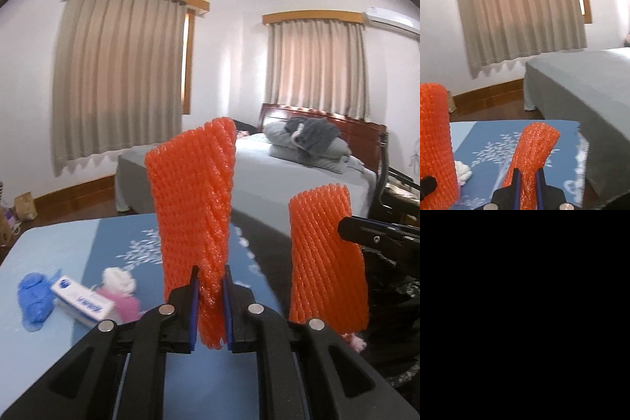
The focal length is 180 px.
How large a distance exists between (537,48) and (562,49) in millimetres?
332

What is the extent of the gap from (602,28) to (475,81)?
1.935m

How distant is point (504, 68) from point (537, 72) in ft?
2.846

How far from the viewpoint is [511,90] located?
2331mm

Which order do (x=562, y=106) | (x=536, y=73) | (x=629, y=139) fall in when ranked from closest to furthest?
(x=629, y=139) → (x=562, y=106) → (x=536, y=73)

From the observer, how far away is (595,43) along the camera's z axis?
7.729ft

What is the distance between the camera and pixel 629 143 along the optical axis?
1.576ft

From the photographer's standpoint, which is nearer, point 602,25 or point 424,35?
point 424,35

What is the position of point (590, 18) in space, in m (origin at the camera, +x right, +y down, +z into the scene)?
(0.890, -1.240, 2.207)

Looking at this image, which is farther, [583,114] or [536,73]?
[536,73]

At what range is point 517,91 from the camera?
7.679 ft

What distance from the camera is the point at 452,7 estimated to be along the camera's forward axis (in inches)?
69.76

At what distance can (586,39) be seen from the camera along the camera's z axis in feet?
7.221

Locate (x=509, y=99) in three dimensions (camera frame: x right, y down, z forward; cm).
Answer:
(-19.5, -6.8, 227.0)

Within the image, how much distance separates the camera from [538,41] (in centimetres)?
210.6

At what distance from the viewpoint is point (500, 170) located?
0.368m

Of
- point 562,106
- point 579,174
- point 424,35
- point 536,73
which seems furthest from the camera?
point 424,35

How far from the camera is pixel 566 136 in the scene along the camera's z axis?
43.9 cm

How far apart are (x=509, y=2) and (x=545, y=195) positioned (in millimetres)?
2215

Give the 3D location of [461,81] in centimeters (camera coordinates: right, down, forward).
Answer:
(-78.9, -31.1, 216.2)

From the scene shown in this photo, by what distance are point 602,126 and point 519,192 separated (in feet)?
2.025

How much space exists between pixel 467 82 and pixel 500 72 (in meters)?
0.438
